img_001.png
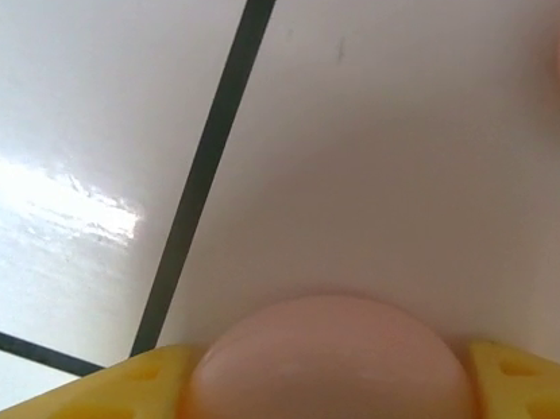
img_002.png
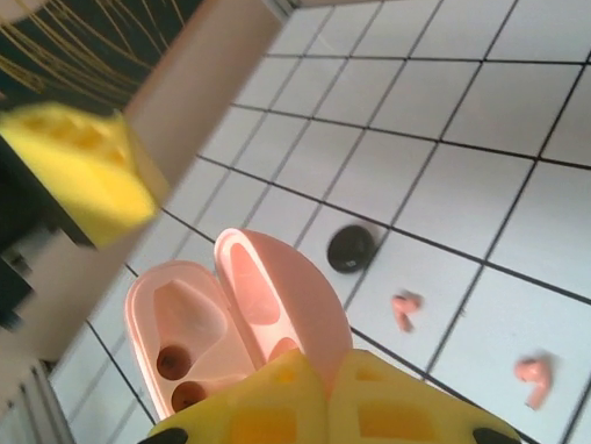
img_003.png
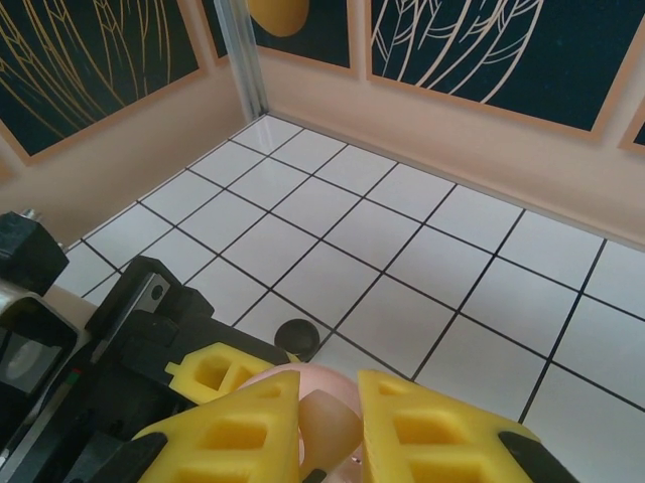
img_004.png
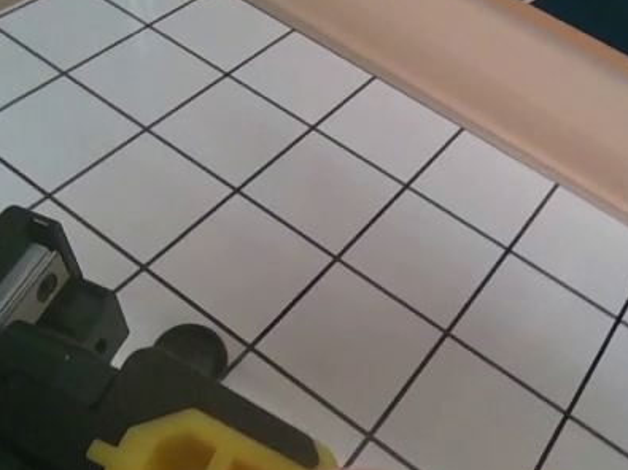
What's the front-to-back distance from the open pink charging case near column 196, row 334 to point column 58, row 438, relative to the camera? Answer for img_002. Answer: That's about 460 mm.
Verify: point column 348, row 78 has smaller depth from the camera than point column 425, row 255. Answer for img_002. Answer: nope
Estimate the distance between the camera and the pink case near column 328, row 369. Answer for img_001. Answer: It's about 76 mm away.
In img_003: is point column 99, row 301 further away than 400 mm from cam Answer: yep
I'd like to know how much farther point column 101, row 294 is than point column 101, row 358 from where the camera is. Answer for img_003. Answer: 388 mm behind.
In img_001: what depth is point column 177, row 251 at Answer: Somewhere near 91 mm.
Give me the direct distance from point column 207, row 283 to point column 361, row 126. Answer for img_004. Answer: The distance is about 214 mm.
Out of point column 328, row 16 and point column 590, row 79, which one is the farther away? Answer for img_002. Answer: My answer is point column 328, row 16.
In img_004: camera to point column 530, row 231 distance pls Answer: The depth is 517 mm.
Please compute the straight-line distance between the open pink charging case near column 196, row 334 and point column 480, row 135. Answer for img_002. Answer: That's roughly 359 mm.
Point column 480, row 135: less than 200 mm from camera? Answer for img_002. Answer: nope
